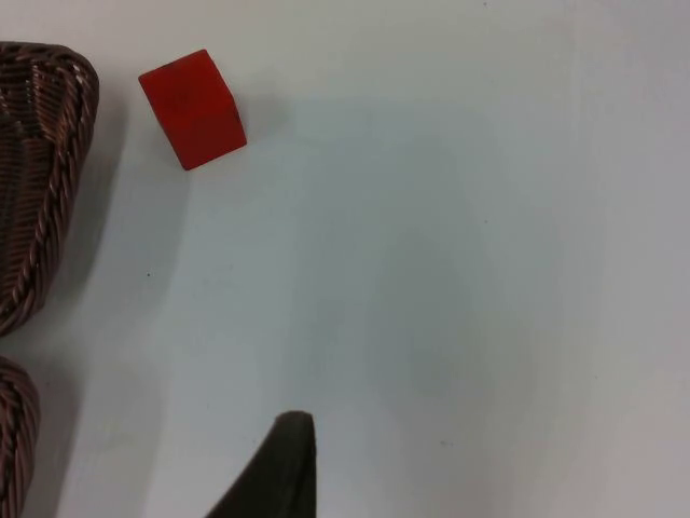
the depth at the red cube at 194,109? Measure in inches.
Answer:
16.6 in.
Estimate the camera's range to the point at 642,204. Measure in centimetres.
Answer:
44.6 cm.
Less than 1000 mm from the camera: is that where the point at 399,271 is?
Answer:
Yes.
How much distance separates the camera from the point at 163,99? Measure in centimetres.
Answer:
42.4 cm.
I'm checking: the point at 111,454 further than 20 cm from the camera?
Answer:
Yes.
